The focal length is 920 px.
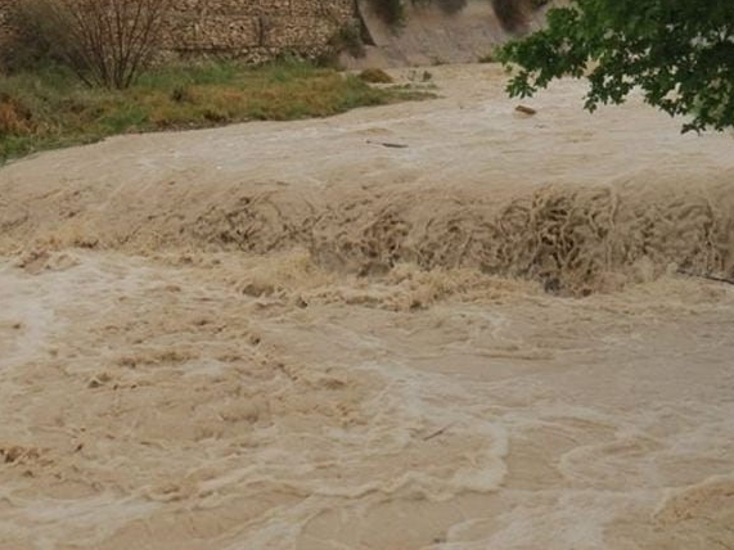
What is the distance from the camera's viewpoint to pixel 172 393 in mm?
5148

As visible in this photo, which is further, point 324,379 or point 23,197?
point 23,197

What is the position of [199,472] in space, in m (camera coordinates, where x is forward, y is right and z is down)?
(4.20, -0.76, 0.89)

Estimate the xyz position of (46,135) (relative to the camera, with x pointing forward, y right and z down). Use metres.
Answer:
(12.28, -4.39, -1.91)

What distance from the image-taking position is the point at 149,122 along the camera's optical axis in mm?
12908

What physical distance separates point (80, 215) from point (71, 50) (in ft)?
26.9

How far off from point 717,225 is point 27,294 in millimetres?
5404

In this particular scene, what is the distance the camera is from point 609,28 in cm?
351

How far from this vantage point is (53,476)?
4171 mm

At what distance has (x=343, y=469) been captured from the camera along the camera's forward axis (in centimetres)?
423

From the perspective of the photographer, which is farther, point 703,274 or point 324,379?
point 703,274

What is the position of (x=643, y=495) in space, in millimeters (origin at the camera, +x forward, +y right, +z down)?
(3943, 1131, 903)

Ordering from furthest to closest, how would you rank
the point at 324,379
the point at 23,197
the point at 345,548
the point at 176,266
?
the point at 23,197 > the point at 176,266 > the point at 324,379 > the point at 345,548

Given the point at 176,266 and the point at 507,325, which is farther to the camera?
the point at 176,266

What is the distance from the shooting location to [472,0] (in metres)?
27.0

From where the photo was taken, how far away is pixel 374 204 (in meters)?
8.29

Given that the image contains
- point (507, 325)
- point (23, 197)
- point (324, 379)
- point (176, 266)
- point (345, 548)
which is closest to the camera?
point (345, 548)

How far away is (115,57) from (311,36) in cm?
872

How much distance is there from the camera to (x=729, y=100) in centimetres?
378

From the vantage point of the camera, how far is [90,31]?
51.4 ft

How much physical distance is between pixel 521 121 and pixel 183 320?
286 inches

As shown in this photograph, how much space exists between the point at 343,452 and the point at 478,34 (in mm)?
23799

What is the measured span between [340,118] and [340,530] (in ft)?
33.7
